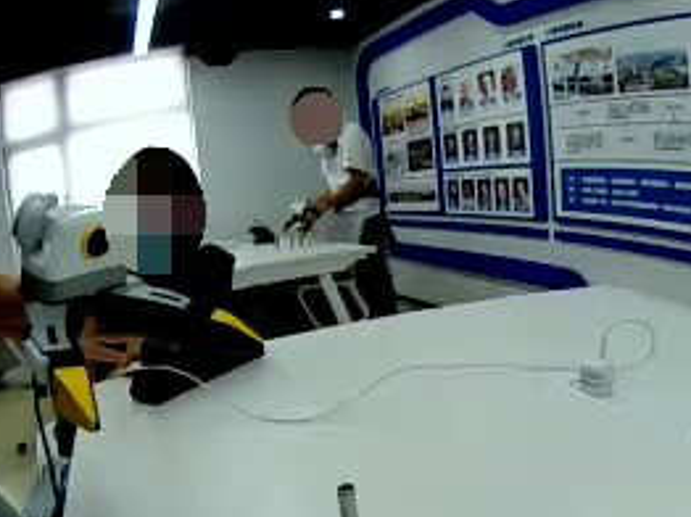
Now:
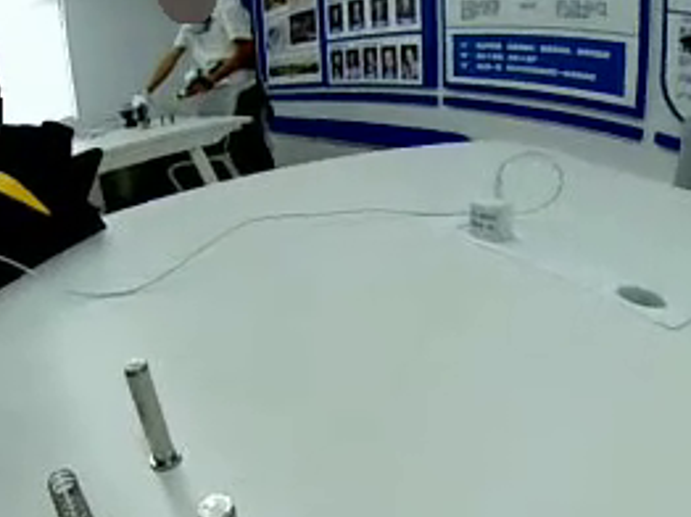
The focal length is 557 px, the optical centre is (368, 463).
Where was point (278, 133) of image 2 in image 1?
[398, 259]
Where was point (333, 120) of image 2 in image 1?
[451, 249]
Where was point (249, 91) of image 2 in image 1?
[373, 219]
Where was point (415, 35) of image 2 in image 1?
[525, 168]
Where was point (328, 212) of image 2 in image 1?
[460, 361]
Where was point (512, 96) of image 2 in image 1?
[618, 230]
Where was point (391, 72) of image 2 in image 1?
[504, 204]
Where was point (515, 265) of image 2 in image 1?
[613, 418]
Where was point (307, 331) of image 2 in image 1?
[452, 468]
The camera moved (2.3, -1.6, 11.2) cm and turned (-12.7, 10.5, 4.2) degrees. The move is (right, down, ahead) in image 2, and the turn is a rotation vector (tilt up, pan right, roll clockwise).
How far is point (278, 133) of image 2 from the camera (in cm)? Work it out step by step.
In image 1: (398, 259)
Lens distortion: too large to triangulate
Depth ≈ 402.8 cm
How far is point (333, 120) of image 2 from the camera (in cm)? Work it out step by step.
In image 1: (451, 249)
Lens distortion: too large to triangulate
Depth ≈ 335.2 cm
